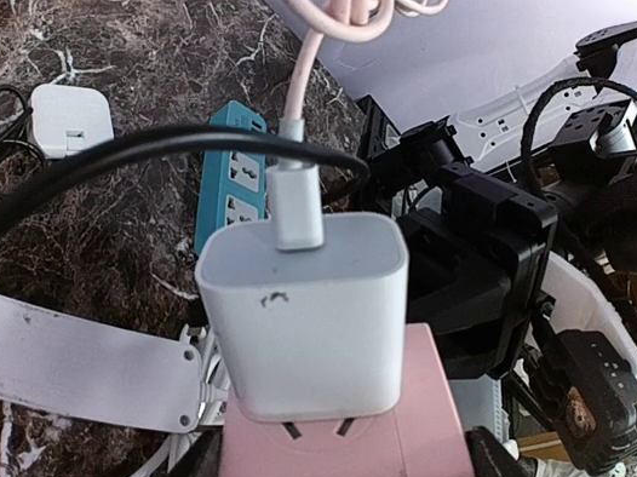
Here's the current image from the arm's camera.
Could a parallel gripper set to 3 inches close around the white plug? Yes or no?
Yes.
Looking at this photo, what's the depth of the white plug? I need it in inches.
3 inches.
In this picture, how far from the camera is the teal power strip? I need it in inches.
13 inches.
